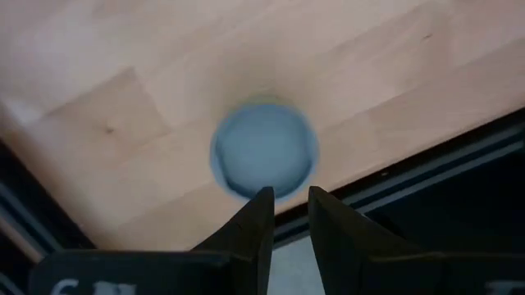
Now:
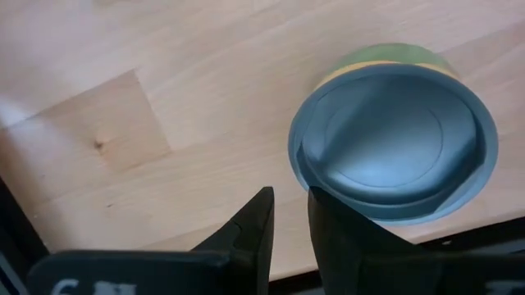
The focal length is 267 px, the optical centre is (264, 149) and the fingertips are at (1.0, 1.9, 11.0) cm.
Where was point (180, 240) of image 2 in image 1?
[181, 200]
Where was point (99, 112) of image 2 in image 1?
[107, 104]
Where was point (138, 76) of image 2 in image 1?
[136, 72]
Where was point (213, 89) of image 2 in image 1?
[191, 81]
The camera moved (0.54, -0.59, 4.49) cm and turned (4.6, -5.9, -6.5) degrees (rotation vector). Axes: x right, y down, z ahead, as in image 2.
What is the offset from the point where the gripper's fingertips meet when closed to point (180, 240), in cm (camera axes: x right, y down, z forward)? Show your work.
In image 1: (181, 200)
Lens distortion: small
With the camera's turn undone = (181, 200) rotated by (-4.6, 5.9, 6.5) degrees = (203, 213)
Shift in y = 213 - 240 = -27 px
Pixels from centre = 213 - 149 = 64 px
Depth = (focal length * move down - pixels from centre * move ahead) / shift = (267 * (-0.59) - 64 * 4.49) / (-27) = (-157.53 - 287.36) / (-27) = -444.89 / (-27) = 16.5 cm
Right of the camera = (x - centre x) * depth / focal length = (180 - 264) * 16.5 / 267 = -5.2 cm
Down from the camera = (y - centre y) * depth / focal length = (240 - 149) * 16.5 / 267 = 5.6 cm
Offset = (right, down, depth) - fingertips = (-5.2, 5.6, 16.5) - (1.0, 1.9, 11.0) = (-6.2, 3.7, 5.5) cm
Is that point where the fingertips would close? no
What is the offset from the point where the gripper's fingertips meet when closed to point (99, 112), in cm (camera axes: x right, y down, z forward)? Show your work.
In image 1: (107, 104)
Lens distortion: small
With the camera's turn undone = (107, 104) rotated by (-4.6, 5.9, 6.5) degrees = (148, 113)
Shift in x = 148 - 99 = 49 px
Pixels from centre = 148 - 264 = -116 px
Depth = (focal length * move right - pixels from centre * move ahead) / shift = (267 * 0.54 - (-116) * 4.49) / 49 = (144.18 - (-520.84)) / 49 = 665.02 / 49 = 13.6 cm
Right of the camera = (x - centre x) * depth / focal length = (99 - 264) * 13.6 / 267 = -8.4 cm
Down from the camera = (y - centre y) * depth / focal length = (112 - 149) * 13.6 / 267 = -1.9 cm
Offset = (right, down, depth) - fingertips = (-8.4, -1.9, 13.6) - (1.0, 1.9, 11.0) = (-9.4, -3.8, 2.6) cm
Is that point where the fingertips would close? no
